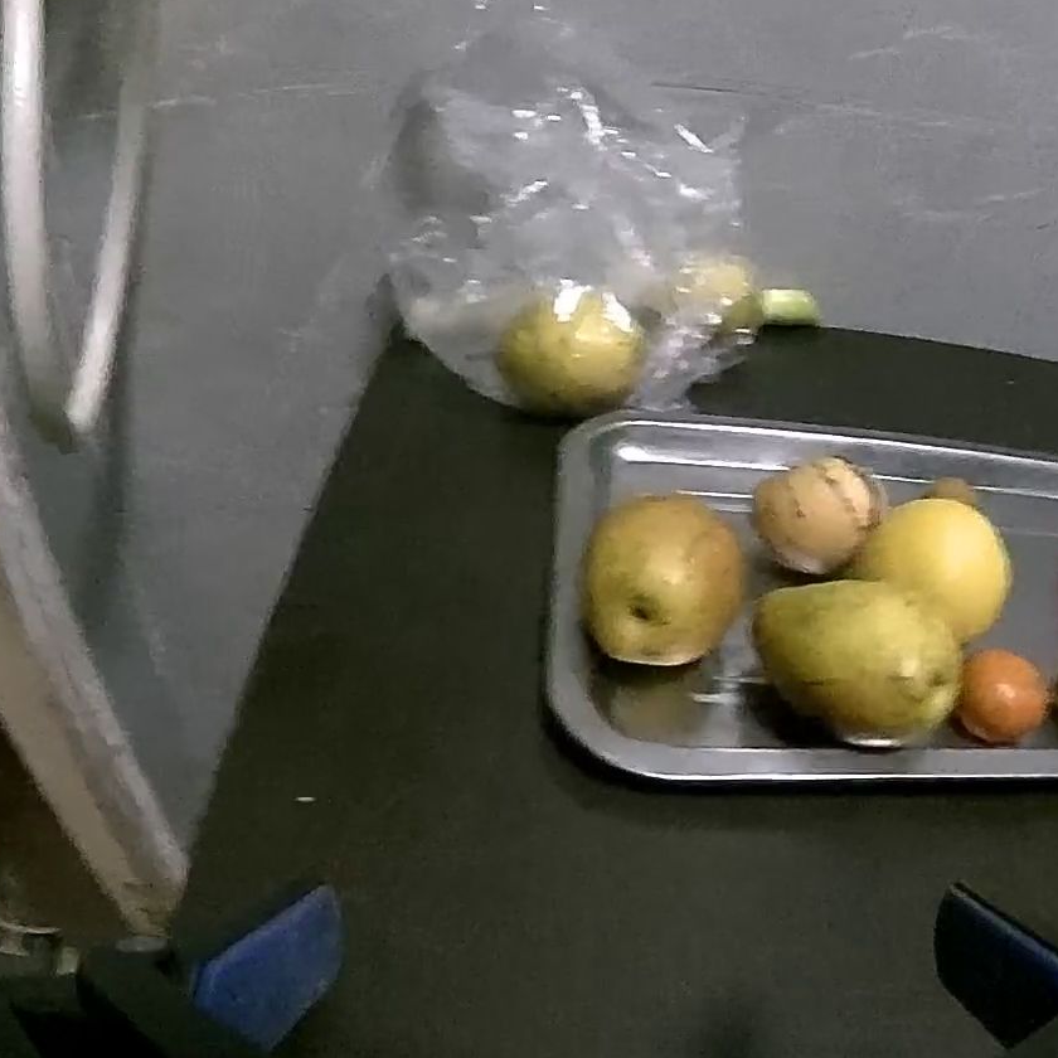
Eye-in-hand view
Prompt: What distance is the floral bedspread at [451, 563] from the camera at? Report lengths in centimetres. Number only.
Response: no floral bedspread visible

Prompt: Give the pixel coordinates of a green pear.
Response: [855, 658]

